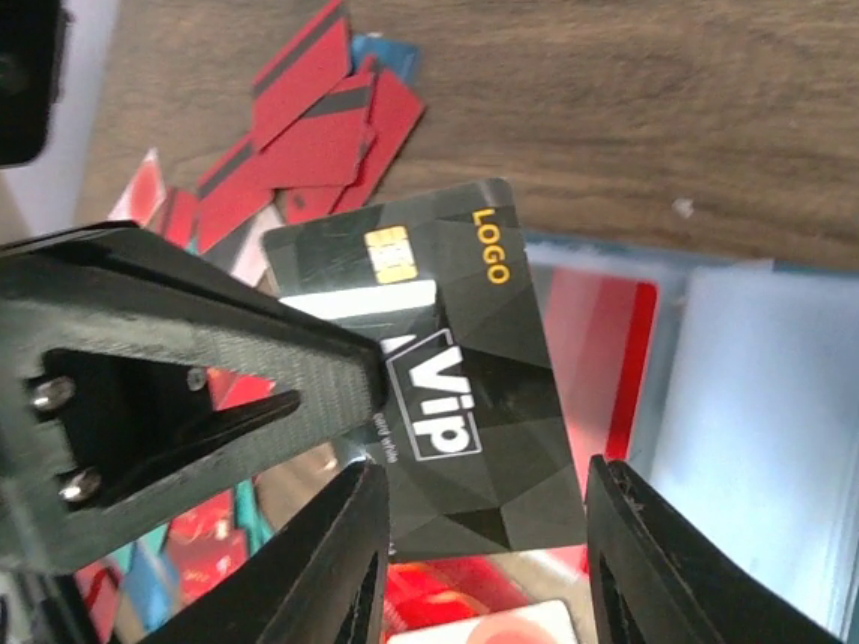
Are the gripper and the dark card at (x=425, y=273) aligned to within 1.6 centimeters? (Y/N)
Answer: N
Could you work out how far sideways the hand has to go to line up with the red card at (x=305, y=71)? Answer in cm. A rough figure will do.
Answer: 10 centimeters left
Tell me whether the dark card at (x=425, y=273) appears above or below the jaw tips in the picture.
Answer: above
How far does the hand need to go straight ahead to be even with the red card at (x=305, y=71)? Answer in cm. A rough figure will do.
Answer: 26 centimeters
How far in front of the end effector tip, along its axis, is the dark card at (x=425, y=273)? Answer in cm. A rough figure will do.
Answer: 4 centimeters
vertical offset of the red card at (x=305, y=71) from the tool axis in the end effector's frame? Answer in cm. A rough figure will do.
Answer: 4 centimeters up
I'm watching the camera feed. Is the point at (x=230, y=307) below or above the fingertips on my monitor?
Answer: above
